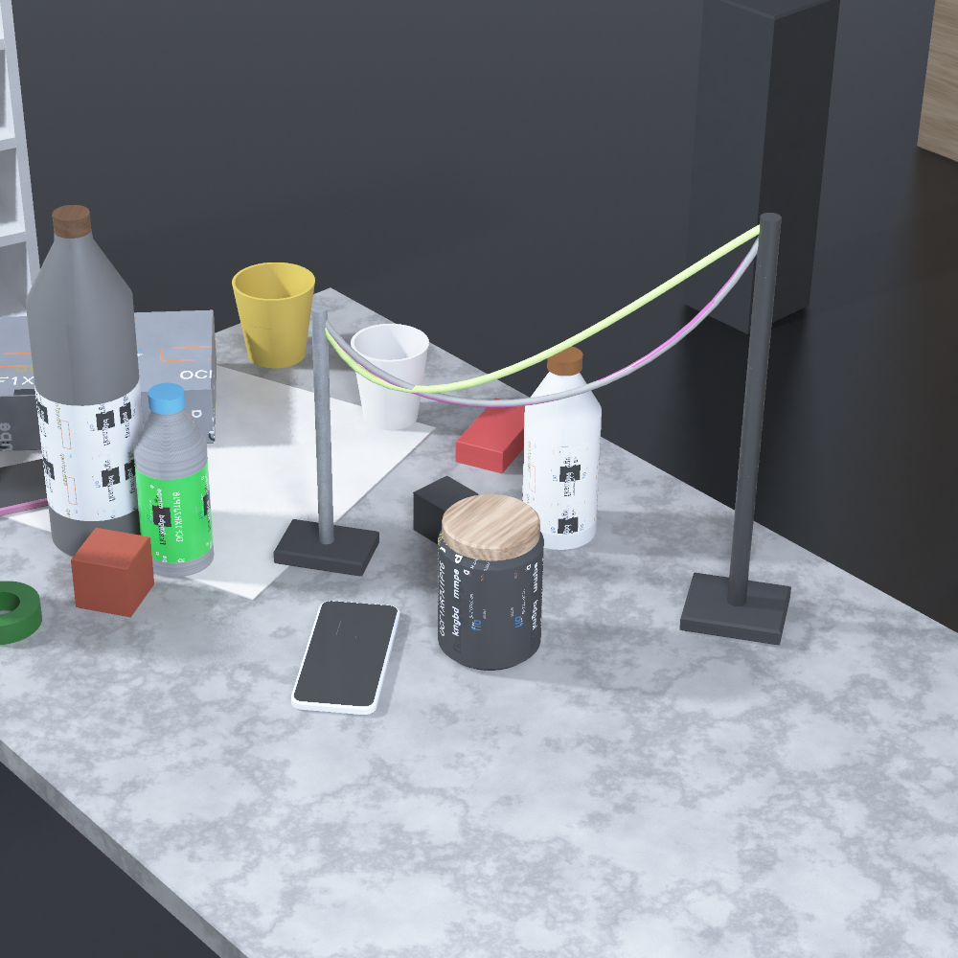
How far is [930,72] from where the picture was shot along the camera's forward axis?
4.361m

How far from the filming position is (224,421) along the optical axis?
2.124 meters

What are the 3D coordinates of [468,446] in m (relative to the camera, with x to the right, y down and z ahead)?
(-0.009, -0.030, 2.054)

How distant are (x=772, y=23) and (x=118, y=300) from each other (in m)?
1.915

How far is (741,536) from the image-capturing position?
5.952 feet

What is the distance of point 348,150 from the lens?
4.412m

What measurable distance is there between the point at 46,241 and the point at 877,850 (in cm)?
275.7

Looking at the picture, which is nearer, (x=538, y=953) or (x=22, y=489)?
(x=538, y=953)

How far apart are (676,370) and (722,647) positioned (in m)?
1.880

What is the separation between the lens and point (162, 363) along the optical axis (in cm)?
209.7

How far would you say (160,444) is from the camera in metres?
1.842

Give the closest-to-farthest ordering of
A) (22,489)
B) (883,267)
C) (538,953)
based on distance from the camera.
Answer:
(538,953)
(22,489)
(883,267)

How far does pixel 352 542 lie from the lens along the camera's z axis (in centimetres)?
192.6

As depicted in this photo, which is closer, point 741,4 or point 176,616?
point 176,616

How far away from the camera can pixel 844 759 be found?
1710mm

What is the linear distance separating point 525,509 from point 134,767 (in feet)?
1.211

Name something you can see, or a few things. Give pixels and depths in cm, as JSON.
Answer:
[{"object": "bottle", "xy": [173, 486], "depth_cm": 185.6}]

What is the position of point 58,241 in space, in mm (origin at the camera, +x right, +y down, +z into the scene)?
(-341, -192, 1797)
